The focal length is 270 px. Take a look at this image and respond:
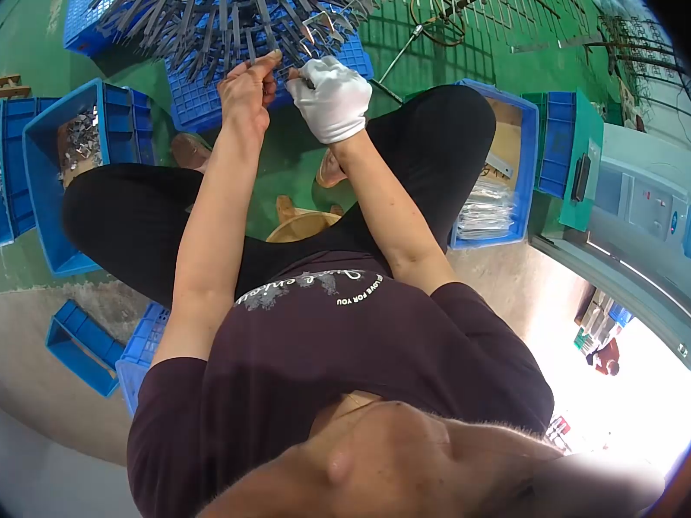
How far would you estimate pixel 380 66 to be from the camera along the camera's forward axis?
63.5cm

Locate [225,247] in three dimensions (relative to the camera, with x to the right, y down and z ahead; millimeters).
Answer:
(-141, -14, 291)

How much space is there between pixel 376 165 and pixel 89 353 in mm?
1302

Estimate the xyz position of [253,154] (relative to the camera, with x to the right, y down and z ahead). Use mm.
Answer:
(-107, -123, 283)

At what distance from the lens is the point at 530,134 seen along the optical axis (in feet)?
1.805

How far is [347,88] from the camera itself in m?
0.257

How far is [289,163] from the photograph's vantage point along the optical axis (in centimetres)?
69.8

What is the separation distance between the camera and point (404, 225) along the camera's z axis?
0.349m

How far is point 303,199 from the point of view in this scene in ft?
2.444

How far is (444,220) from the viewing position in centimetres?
42.5

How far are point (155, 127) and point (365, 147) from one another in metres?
0.645

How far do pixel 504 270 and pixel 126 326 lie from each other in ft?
5.678

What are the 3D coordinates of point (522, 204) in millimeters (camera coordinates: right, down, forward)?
(522, -154, 640)

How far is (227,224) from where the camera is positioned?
285 mm

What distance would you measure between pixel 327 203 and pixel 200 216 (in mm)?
534

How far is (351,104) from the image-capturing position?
280 mm

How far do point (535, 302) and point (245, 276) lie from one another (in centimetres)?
183.1

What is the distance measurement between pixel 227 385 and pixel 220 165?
8.98 inches
